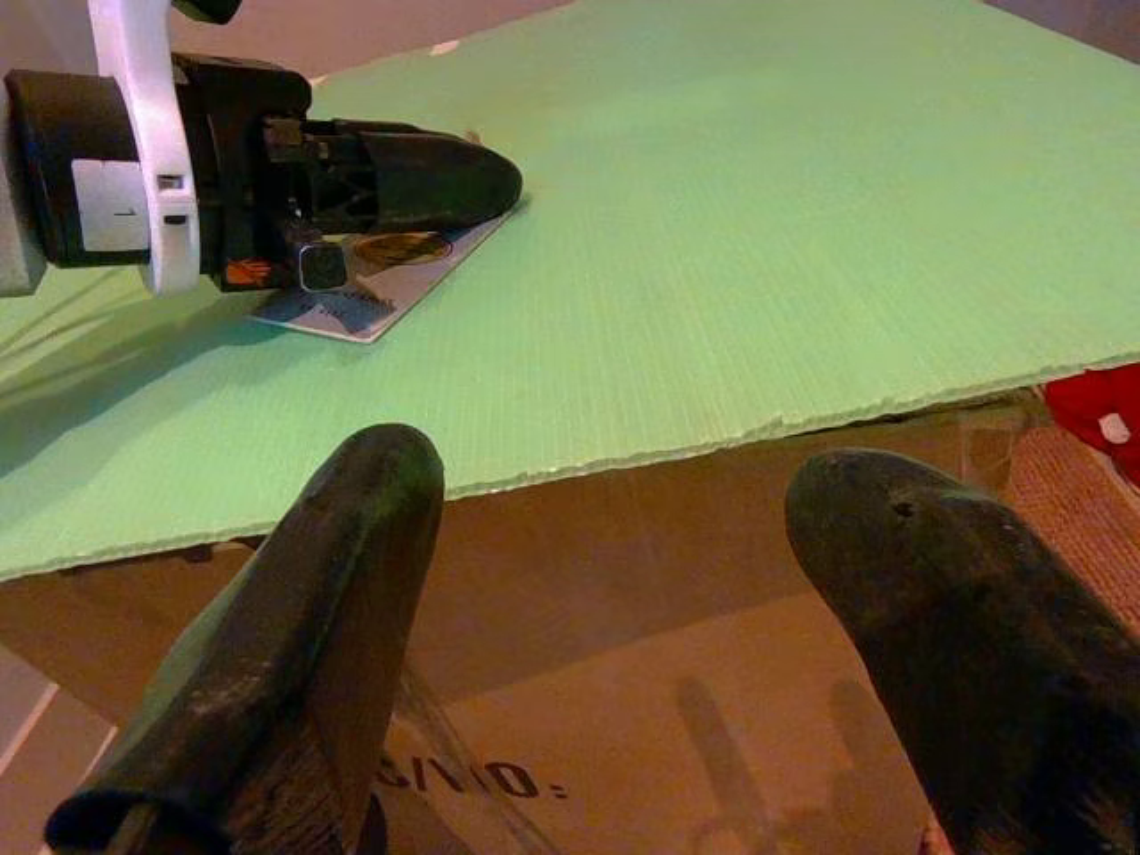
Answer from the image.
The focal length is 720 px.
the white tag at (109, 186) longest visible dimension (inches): 0.9
